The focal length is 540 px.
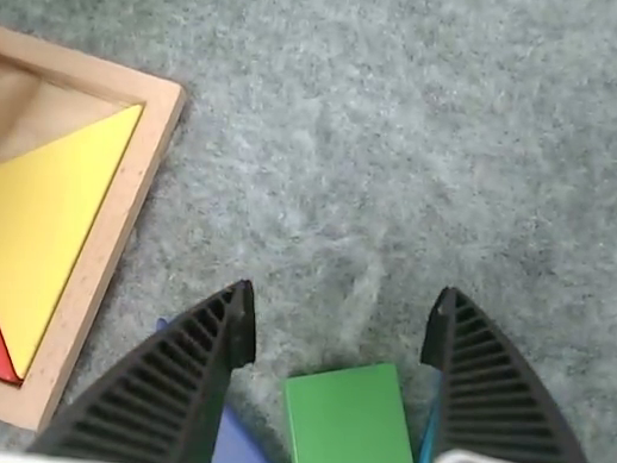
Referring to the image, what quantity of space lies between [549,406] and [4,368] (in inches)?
6.51

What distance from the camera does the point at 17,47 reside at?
199 millimetres

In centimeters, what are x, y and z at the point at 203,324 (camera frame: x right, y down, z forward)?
(-2.2, 2.0, 11.5)

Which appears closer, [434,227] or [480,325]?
[480,325]

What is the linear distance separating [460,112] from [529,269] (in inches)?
2.48

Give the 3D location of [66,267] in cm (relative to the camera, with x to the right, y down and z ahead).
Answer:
(-8.4, 1.2, 18.5)

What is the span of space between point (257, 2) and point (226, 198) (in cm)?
8.2

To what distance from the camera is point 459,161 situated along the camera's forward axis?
0.204 m

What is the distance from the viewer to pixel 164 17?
21.2 cm

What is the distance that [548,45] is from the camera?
0.706 feet

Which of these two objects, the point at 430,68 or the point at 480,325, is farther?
the point at 430,68

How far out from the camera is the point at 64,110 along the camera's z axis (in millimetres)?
198

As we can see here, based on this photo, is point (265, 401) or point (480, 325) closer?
point (480, 325)

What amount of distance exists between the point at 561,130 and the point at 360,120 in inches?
2.96

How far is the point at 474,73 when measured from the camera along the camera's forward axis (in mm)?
212

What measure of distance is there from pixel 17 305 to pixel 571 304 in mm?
191

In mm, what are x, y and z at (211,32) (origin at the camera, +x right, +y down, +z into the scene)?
(-39, -79, 211)

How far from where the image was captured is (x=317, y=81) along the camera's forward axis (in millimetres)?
208

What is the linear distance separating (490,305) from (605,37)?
0.117 metres

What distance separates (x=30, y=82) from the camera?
20.0 centimetres

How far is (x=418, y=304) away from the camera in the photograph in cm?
19.3
